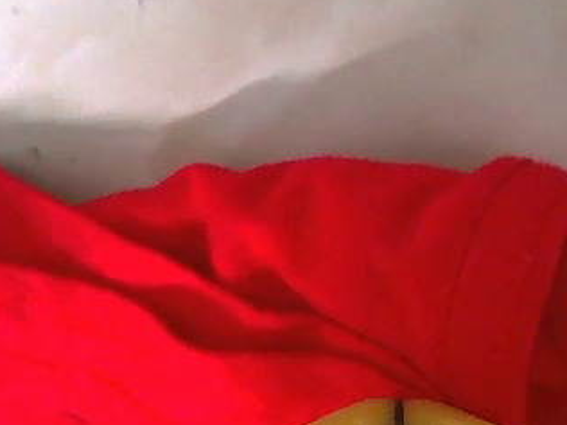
Query: How far is the spot at pixel column 234, row 58 from where the picture was taken (centimetres)?
Result: Looks like 10.0 cm.
Query: Estimate the distance from the camera to the spot at pixel column 494, row 74. Use centimetres.
Result: It's about 8.9 cm away.
Query: What depth does the camera see the spot at pixel column 203, row 146 at (centimetres)?
Result: Around 10.8 cm.
Query: distance from camera to the spot at pixel column 232, row 397 (centimetres)?
Result: Around 9.8 cm.
Query: depth of the spot at pixel column 34, row 318
Use centimetres.
Result: Roughly 10.6 cm from the viewpoint.
Query: If you stretched a string from the spot at pixel column 338, row 321 straight to the spot at pixel column 234, row 58, how long would it be (centimetres)?
Result: roughly 3.9 cm
Query: Judging from the image, how far is the spot at pixel column 232, row 397 from the spot at pixel column 343, row 133 (centimetres)?
Result: Best guess: 3.9 cm.
